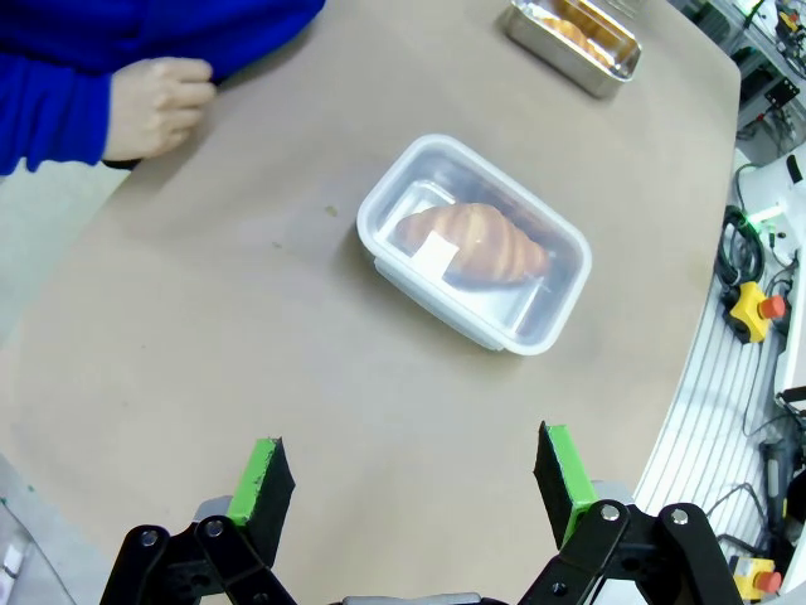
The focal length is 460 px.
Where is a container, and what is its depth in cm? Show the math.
Location: (485, 257)
Edges: (380, 180), (568, 315)
Size in pixels = √((568 - 380)² + (315 - 180)²) = 231 px
Actual size ≈ 19.4 cm
Depth = focal length · actual size / size in pixels = 460 · 19.4 / 231 = 38.6 cm
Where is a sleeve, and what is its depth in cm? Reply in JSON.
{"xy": [54, 107], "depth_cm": 26.1}
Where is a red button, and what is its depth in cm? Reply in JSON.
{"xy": [773, 308], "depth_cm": 57.6}
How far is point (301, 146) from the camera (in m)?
0.418
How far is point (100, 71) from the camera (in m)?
0.321
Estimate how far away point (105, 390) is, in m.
0.330
